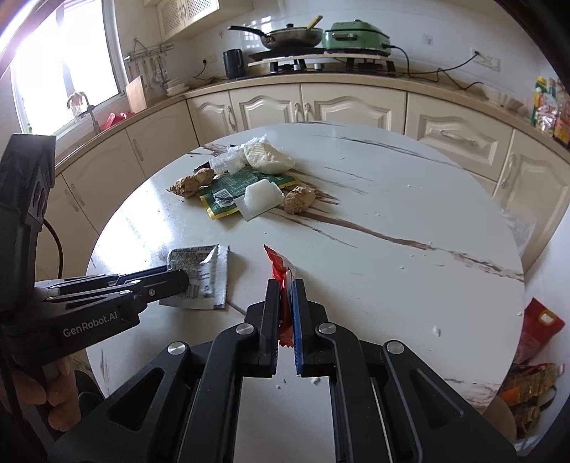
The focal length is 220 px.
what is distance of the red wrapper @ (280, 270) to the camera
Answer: Roughly 13.9 centimetres
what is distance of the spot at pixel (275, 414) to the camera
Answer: Roughly 9.9 centimetres
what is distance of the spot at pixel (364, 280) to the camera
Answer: Roughly 16.1 centimetres
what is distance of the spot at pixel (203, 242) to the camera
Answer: Roughly 21.7 centimetres
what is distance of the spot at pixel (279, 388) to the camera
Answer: Roughly 11.2 centimetres
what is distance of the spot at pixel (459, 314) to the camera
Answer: Roughly 12.0 centimetres
